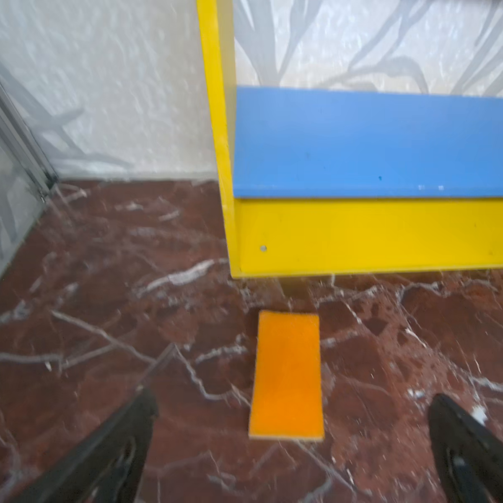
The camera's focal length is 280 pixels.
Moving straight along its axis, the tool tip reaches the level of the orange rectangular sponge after 12.1cm.
